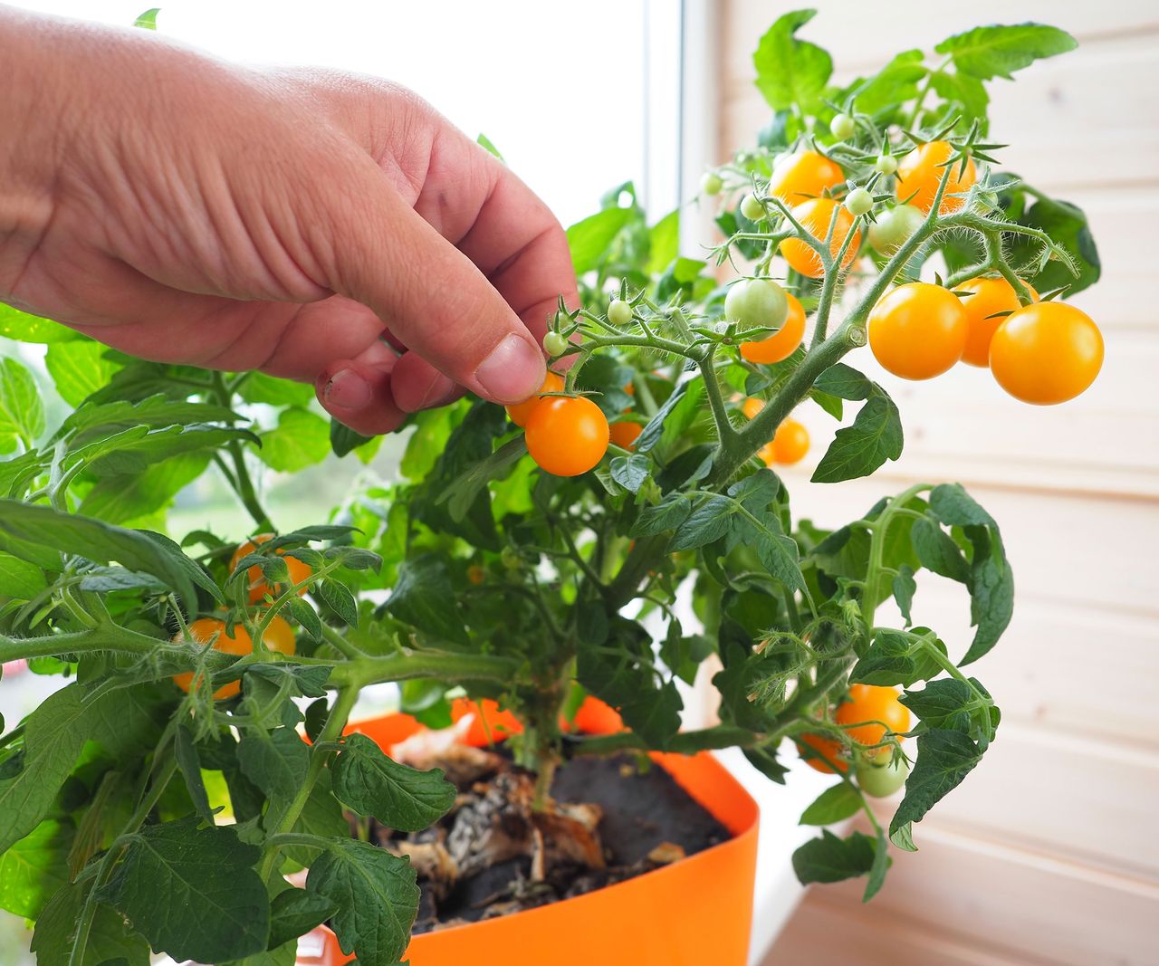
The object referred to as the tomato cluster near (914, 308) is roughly 9.9 centimetres long.
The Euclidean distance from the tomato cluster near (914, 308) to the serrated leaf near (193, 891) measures 19.9 centimetres.
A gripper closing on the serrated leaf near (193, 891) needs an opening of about 3.0 centimetres.
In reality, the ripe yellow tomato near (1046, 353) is 2.5 centimetres wide.
